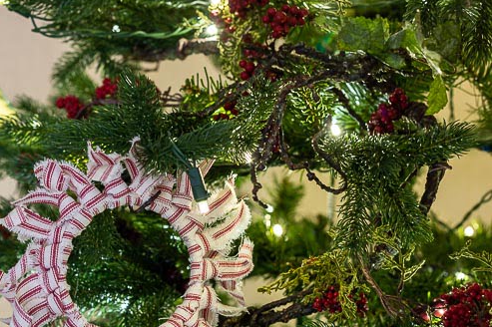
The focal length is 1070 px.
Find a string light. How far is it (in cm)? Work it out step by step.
Pixel: (199, 189)
Opposite edges: (193, 166), (205, 213)
Apparent size = sqrt((205 - 193)**2 + (213 - 166)**2) = 49 px
Real size ~ 2.7 cm
Depth = focal length * real size / apparent size = 1070 * 2.7 / 49 = 59.0 cm
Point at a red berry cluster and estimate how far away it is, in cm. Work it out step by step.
Pixel: (78, 104)
Opposite edges: (58, 108), (117, 84)
Apparent size = sqrt((117 - 58)**2 + (108 - 84)**2) = 64 px
Real size ~ 4.5 cm
Depth = focal length * real size / apparent size = 1070 * 4.5 / 64 = 75.2 cm
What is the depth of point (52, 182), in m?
0.626
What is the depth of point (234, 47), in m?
0.660
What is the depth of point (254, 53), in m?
0.664
